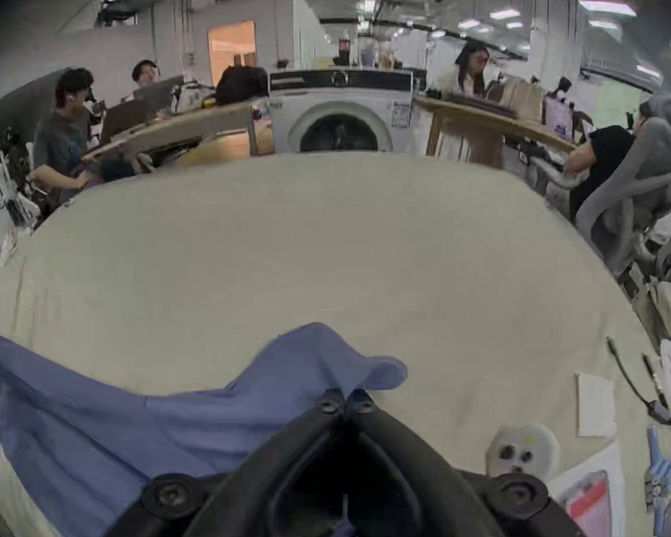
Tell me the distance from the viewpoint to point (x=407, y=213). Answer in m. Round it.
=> Around 0.45m
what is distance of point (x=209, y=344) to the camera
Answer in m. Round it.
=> Around 0.25m
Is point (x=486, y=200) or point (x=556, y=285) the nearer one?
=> Point (x=556, y=285)
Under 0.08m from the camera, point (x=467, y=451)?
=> No
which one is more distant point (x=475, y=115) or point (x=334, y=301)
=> Point (x=475, y=115)
